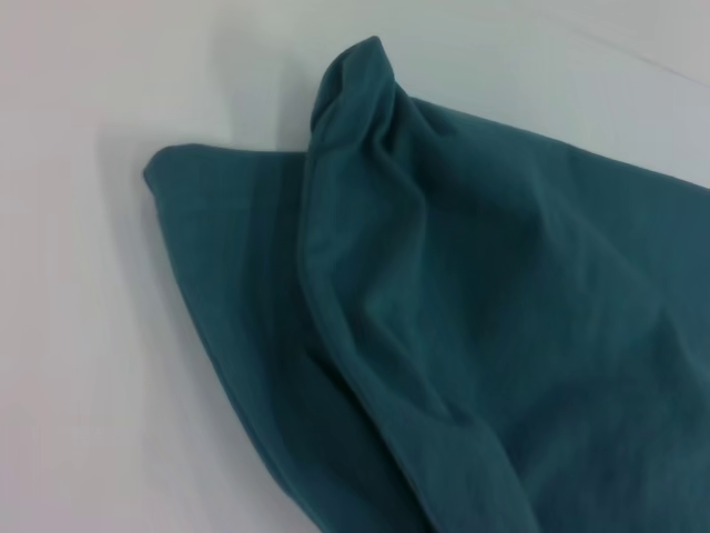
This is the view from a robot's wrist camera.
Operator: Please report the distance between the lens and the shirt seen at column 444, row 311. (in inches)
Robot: Approximately 9.6in.
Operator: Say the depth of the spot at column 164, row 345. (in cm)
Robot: I'd say 19.8cm.
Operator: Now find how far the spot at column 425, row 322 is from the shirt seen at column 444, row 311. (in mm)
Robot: Around 11mm, point to point.
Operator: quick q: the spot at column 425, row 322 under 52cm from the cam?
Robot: Yes
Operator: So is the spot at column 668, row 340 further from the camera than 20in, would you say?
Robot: No
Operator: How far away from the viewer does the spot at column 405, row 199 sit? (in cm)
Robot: The camera is 24.7cm from the spot at column 405, row 199.
